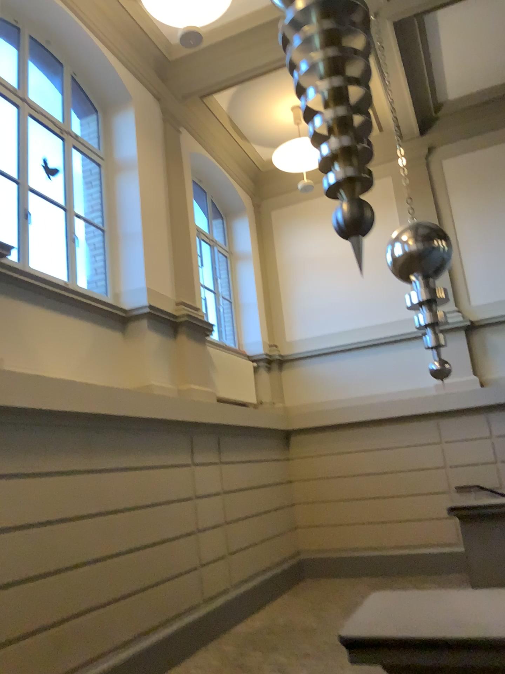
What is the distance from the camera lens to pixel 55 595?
11.4 ft

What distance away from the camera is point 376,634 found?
58.9 inches

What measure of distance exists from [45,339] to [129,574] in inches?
74.7

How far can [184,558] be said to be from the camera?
16.0 feet

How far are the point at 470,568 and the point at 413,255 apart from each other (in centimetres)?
267

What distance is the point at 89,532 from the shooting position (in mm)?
3873

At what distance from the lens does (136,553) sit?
14.1 feet

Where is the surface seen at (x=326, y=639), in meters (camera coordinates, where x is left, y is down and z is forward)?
(-0.59, 2.44, 4.41)

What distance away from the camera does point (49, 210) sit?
493cm

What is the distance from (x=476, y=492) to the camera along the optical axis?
15.3 ft

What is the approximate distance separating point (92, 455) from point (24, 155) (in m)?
2.52

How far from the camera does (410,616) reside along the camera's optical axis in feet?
4.96

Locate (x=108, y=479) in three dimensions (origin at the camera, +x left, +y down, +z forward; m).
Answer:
(1.06, 1.11, 4.16)

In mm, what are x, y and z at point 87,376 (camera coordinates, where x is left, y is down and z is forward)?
(1423, 404, 4848)

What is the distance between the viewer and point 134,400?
4.52 m

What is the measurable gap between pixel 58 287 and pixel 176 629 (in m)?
2.96
